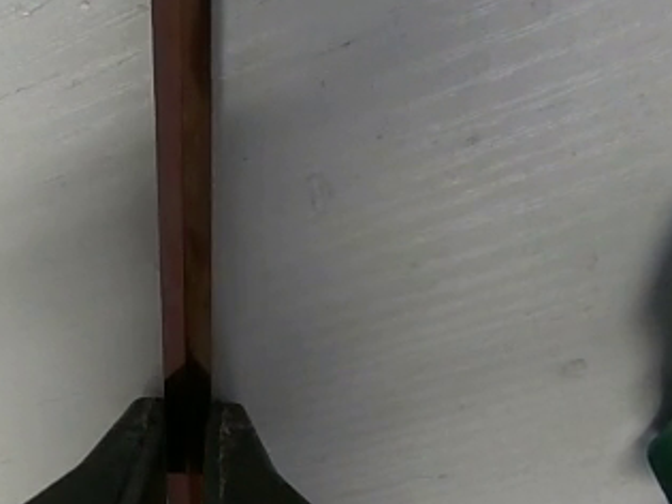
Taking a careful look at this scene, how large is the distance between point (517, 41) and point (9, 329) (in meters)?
0.091

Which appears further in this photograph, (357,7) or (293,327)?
(293,327)

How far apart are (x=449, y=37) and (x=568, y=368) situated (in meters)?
0.060

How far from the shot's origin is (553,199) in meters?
0.134

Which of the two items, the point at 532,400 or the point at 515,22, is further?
the point at 532,400

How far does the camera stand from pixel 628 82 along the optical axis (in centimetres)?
12.7

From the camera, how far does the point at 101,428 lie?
0.145 metres

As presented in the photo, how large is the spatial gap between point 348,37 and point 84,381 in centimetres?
7.2

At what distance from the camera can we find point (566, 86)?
0.127 m

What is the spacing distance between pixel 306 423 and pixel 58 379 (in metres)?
0.044

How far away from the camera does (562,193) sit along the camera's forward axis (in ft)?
0.438

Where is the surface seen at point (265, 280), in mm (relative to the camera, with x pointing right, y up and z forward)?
(-12, -5, 136)

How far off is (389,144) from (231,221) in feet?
0.087

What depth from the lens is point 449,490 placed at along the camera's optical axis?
157mm

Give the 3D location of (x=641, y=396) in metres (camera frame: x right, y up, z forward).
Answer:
(0.052, -0.025, 0.151)

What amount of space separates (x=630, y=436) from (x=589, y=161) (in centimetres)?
5.3

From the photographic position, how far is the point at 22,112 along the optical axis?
0.397 ft

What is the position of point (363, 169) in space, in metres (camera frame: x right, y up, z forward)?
(0.004, 0.012, 0.129)

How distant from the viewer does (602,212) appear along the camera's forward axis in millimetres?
135

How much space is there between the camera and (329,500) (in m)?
0.156
